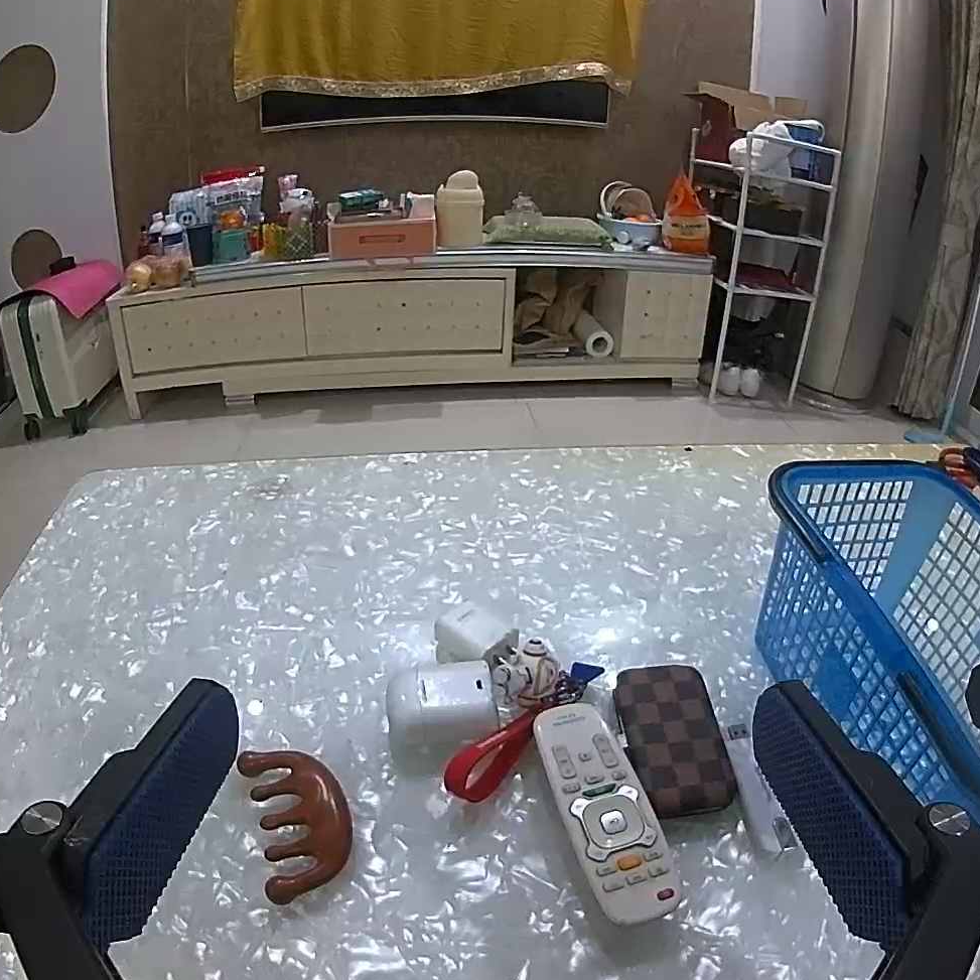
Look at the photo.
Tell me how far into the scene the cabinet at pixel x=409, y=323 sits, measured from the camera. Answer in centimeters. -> about 163.1 cm
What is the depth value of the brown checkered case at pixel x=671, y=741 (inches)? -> about 13.4 in
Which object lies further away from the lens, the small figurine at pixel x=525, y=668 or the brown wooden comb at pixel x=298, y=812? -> the small figurine
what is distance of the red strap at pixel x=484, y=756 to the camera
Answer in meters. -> about 0.325 m
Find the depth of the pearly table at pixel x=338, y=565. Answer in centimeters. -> about 49.5 cm
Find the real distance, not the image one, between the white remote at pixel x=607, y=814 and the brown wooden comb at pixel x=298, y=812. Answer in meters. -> about 0.168 m
